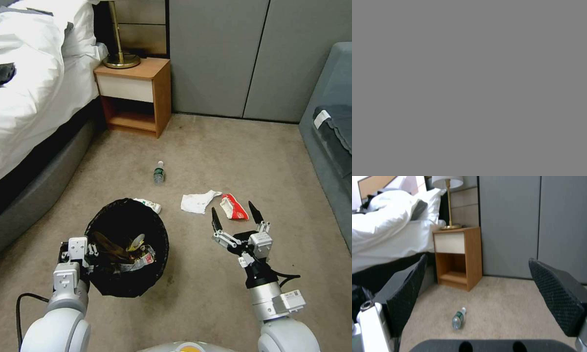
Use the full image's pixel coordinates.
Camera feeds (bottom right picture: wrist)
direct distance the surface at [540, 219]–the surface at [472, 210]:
64.5 centimeters
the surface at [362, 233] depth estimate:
63.5 centimeters
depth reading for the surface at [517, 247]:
119.5 centimeters
